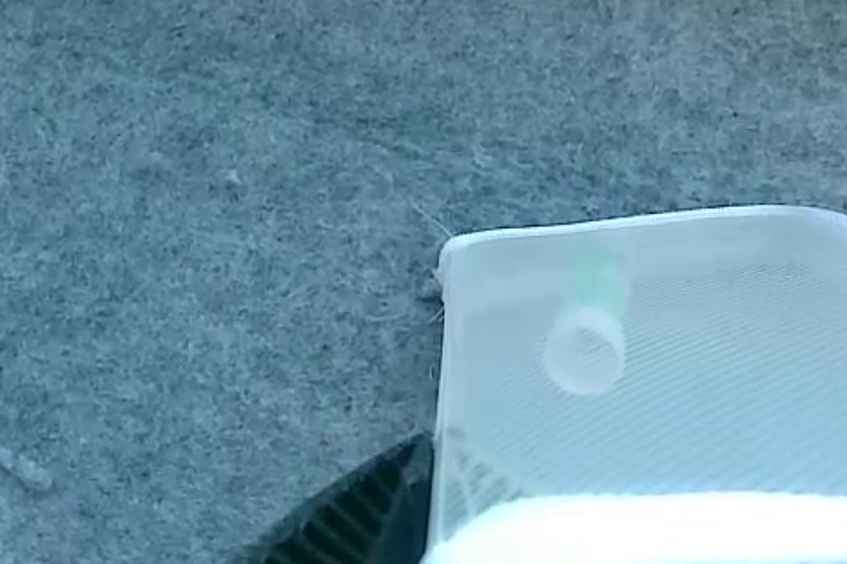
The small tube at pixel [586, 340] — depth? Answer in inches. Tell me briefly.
The z-distance from the camera to the small tube at pixel [586, 340] is 9.6 inches.
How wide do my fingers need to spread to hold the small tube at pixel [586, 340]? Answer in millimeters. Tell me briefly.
The small tube at pixel [586, 340] measures 20 millimeters across.
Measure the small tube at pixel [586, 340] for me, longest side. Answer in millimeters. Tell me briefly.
Tip to tip, the small tube at pixel [586, 340] measures about 44 millimeters.
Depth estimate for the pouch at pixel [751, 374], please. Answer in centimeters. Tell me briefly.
The pouch at pixel [751, 374] appears at a camera distance of 24.1 centimeters.
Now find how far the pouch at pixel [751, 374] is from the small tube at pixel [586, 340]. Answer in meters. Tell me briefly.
Straight-line distance, the small tube at pixel [586, 340] to the pouch at pixel [751, 374]: 0.049 meters.
